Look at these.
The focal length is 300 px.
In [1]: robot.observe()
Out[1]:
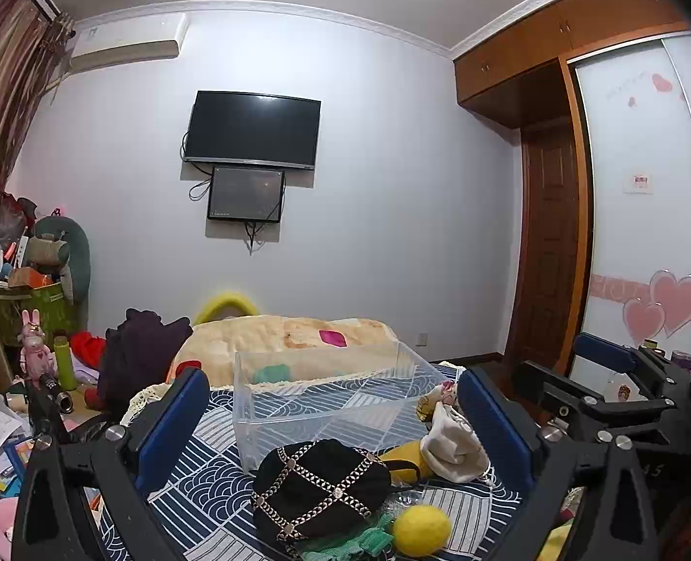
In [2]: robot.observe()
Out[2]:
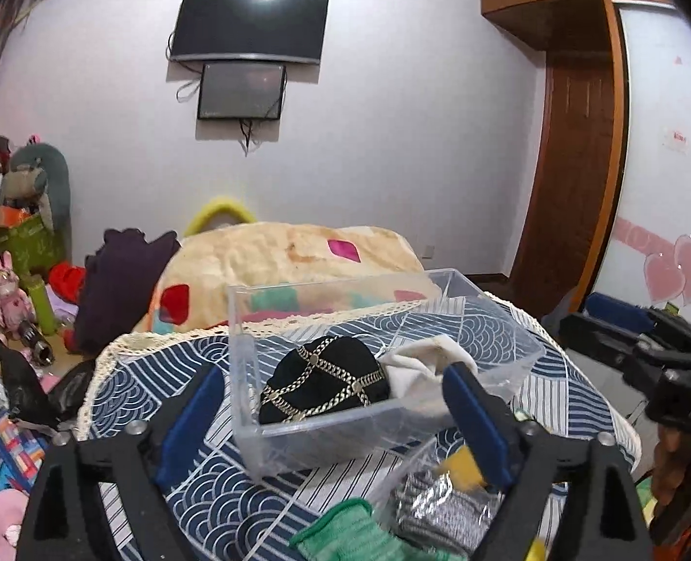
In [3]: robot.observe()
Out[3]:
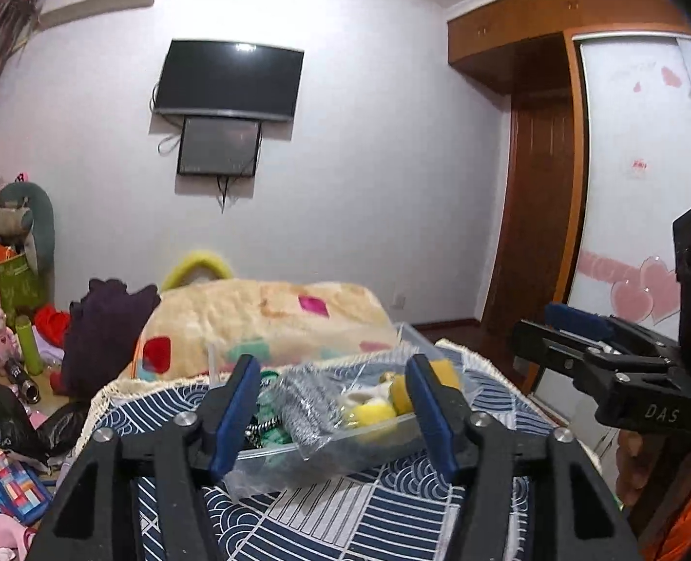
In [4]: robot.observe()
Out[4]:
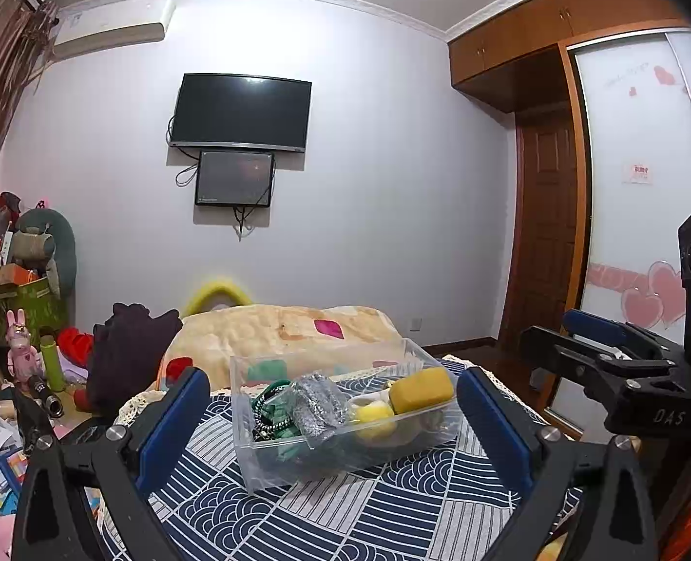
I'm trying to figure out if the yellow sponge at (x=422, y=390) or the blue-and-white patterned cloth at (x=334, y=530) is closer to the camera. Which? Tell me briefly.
It's the blue-and-white patterned cloth.

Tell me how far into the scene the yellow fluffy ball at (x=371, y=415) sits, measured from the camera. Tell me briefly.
About 27 centimeters.

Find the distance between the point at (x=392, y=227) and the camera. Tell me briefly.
That's 185 centimeters.

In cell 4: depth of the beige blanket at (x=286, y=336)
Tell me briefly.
Around 80 centimeters.

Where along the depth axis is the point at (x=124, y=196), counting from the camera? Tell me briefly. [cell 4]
Around 123 centimeters.

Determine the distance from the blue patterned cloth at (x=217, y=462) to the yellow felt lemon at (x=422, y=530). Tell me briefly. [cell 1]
I'd say 23 centimeters.

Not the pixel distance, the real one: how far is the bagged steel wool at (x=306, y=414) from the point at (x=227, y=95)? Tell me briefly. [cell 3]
~151 centimeters

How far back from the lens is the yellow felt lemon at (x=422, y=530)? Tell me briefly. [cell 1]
Approximately 16 centimeters.

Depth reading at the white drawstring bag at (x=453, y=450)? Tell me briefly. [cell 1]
It's roughly 25 centimeters from the lens.

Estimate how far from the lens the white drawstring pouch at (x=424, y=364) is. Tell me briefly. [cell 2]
Somewhere near 23 centimeters.

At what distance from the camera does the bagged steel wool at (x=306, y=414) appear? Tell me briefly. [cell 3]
It's about 21 centimeters away.

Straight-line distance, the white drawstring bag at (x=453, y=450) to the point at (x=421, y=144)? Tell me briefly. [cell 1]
My estimate is 199 centimeters.

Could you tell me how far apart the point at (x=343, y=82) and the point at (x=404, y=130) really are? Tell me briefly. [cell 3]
It comes to 49 centimeters.

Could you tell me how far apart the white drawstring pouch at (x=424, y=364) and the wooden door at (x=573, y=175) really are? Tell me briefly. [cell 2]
They're about 219 centimeters apart.

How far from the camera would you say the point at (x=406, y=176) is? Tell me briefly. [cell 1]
Close to 184 centimeters.

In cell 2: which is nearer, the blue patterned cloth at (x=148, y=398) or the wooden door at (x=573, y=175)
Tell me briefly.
The blue patterned cloth is the nearer one.

